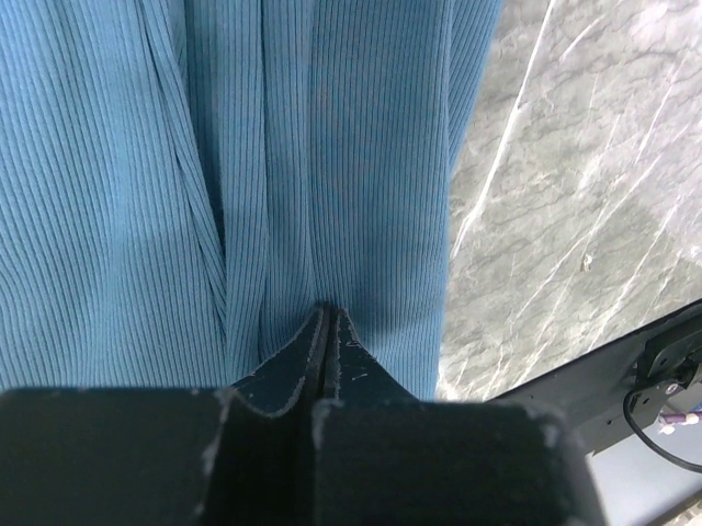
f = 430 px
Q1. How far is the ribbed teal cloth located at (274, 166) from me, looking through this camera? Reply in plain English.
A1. From where the picture was taken, the ribbed teal cloth located at (274, 166) is about 12.1 centimetres away.

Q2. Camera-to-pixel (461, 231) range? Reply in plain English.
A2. In camera coordinates, pixel (461, 231) has a depth of 16.2 centimetres.

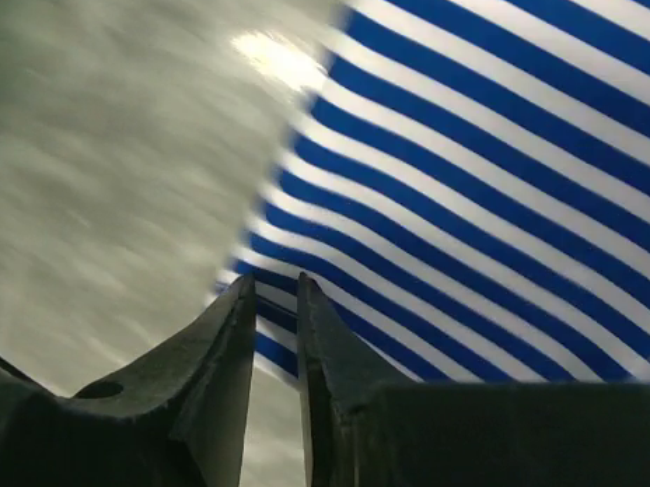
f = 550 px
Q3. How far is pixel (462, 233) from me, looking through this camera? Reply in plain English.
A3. From where the picture was taken, pixel (462, 233) is about 13.5 centimetres away.

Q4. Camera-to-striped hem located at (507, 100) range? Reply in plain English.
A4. In camera coordinates, the striped hem located at (507, 100) has a depth of 12.0 centimetres.

